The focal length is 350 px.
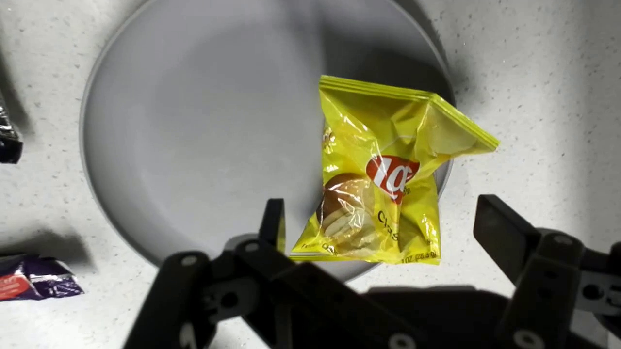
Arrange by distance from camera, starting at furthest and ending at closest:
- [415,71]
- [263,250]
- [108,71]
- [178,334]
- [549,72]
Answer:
[549,72] > [415,71] > [108,71] > [263,250] > [178,334]

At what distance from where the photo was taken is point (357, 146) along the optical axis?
8.74 inches

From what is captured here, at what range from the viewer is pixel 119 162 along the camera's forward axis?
0.25m

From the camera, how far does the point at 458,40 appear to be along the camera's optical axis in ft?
0.82

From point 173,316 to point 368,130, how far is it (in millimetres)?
157

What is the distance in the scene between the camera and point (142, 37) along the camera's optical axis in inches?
8.27

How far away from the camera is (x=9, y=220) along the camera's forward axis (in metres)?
0.26

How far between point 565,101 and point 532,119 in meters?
0.03

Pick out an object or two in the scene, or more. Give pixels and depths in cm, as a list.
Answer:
- crumpled yellow chip bag (383, 179): 22.2 cm
- round grey plate (204, 121): 24.8 cm

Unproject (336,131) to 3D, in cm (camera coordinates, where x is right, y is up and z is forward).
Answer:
(1.5, 2.5, 22.7)

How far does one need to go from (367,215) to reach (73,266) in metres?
0.24

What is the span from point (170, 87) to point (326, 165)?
0.12 m

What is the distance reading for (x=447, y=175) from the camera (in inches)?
11.11

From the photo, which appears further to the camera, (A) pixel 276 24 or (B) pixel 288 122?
(B) pixel 288 122

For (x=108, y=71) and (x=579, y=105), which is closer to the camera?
(x=108, y=71)

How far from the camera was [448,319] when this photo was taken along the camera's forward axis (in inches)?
3.25

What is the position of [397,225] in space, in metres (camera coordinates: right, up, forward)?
(0.055, -0.037, 0.236)

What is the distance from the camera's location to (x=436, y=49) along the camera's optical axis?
0.23m
